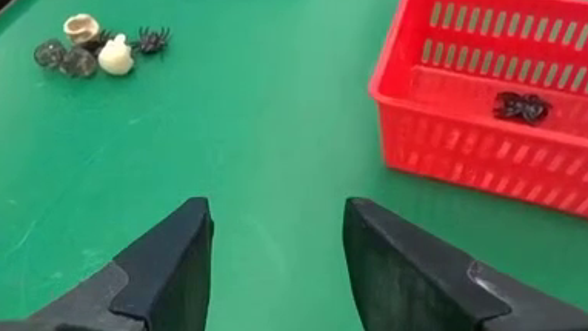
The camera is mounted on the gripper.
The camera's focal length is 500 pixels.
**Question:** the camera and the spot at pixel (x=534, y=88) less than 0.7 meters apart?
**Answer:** yes

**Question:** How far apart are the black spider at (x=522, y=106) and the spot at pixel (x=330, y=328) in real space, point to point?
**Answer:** 0.173 meters

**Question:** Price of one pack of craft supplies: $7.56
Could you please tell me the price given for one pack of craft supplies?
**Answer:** $7.56

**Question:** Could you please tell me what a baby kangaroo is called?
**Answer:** A joey

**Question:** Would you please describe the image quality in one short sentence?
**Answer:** The image is somewhat soft and low in resolution, but evenly bright enough to see clearly.

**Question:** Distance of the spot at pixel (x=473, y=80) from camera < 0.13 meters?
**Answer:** no

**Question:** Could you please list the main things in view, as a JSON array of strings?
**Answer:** ["red plastic basket", "black toy spiders", "small white object", "round beige object", "dark translucent round objects", "black gripper fingers", "green surface"]

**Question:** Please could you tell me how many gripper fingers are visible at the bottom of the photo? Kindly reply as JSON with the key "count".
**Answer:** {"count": 2}

